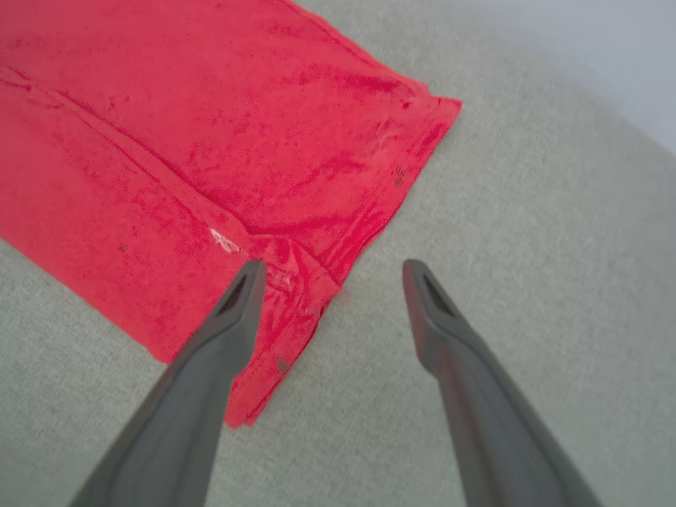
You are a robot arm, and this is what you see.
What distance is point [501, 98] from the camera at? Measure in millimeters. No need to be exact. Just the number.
269
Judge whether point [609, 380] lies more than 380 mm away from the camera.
No
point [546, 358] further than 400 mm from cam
No
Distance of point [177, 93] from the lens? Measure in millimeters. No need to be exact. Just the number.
215
